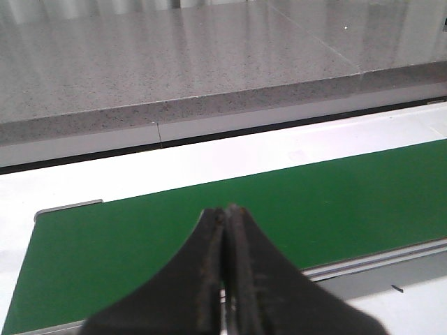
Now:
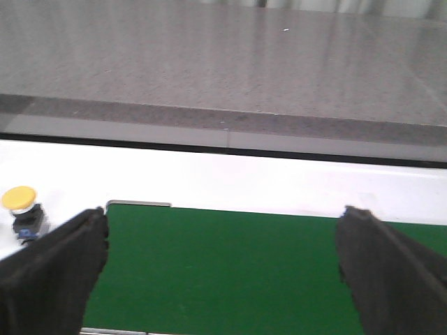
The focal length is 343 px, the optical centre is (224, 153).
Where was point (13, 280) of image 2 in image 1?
on the gripper
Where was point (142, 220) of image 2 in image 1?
[74, 219]
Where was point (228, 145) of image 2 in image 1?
[161, 139]
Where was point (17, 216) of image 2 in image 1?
out of view
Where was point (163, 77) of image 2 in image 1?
[82, 86]
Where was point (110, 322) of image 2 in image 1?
[50, 317]
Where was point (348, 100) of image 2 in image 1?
[264, 72]
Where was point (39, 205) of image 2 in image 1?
out of view
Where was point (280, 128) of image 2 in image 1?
[205, 110]
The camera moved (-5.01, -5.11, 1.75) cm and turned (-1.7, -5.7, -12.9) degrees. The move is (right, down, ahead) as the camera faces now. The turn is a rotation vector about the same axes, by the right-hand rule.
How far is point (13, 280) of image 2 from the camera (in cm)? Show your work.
Same point in image 1: it moves with the camera, so can't triangulate
Estimated depth: about 6.7 cm
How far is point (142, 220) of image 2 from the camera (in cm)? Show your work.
Same point in image 1: (74, 219)
Lens distortion: small
Corrected for the turn = (74, 219) rotated by (1.7, 5.7, 12.9) degrees = (104, 176)
Parallax in y = 176 - 220 = -44 px
Pixels from centre = 176 - 153 = 23 px
Depth = (focal length * move down - pixels from centre * move ahead) / parallax = (343 * (-5.11) - 23 * 1.75) / (-44) = (-1752.73 - 40.25) / (-44) = -1792.98 / (-44) = 40.7 cm
